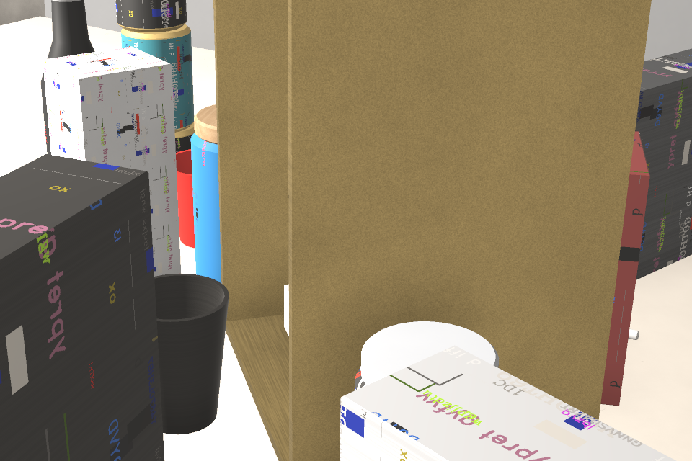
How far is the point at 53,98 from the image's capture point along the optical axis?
0.89 meters

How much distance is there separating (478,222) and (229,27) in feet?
0.83

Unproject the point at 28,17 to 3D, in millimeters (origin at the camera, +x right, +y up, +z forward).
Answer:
(-522, 350, 1858)

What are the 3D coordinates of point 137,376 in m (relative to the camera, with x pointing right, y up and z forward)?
(-0.115, -0.080, 0.622)

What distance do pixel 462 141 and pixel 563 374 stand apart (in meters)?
0.18

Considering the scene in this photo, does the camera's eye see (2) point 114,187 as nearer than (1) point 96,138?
Yes

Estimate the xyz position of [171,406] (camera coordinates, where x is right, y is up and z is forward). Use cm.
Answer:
(-11.5, -11.7, 74.9)

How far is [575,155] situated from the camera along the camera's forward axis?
0.66 m

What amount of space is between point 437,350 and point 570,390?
149mm

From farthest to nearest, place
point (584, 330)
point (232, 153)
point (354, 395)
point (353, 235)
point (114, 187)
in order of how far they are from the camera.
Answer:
point (232, 153), point (584, 330), point (353, 235), point (114, 187), point (354, 395)

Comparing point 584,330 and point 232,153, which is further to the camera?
point 232,153

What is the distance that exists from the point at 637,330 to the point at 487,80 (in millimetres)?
360

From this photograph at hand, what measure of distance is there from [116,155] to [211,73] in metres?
0.72

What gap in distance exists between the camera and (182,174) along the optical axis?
3.278 feet

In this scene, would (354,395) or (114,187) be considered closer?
(354,395)

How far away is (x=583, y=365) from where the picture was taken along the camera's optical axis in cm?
72.7

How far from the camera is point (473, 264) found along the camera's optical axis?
2.207ft

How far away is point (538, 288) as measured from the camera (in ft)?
2.27

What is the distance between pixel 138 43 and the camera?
3.884 feet

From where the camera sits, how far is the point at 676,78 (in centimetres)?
94.0

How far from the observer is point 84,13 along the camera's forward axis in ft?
3.33

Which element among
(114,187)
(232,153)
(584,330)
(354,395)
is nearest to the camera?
(354,395)

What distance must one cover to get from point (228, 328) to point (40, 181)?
12.90 inches
